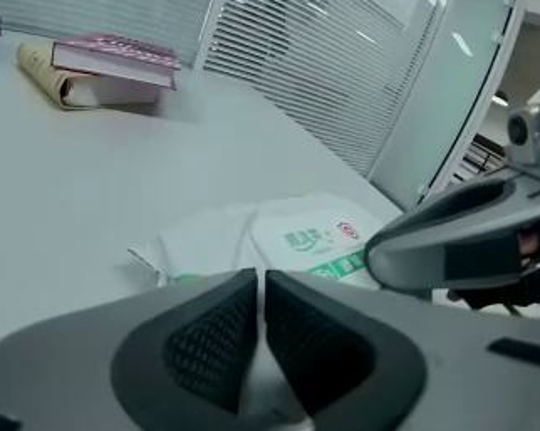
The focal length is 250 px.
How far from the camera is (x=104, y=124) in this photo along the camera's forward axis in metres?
0.250

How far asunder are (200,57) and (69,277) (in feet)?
2.652

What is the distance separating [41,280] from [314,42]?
103.1cm

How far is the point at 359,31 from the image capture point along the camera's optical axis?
84.1 cm

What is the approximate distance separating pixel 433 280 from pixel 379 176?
191.2cm

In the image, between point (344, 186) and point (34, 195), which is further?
point (344, 186)

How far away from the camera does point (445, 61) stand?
1223 millimetres

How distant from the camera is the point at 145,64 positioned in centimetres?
25.3

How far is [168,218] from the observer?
18.8 cm

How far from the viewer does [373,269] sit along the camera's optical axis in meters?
0.140

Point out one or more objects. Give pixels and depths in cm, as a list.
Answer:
- pack [302, 233]: 15.7 cm

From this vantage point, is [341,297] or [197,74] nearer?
[341,297]

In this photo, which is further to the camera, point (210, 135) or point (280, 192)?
point (210, 135)

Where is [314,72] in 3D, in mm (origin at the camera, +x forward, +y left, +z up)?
(902, -187, 567)

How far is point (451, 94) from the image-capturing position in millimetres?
1451

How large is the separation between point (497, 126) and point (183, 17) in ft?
10.142

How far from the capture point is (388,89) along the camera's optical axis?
43.78 inches

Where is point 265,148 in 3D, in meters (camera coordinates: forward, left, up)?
(0.369, 0.006, 0.100)
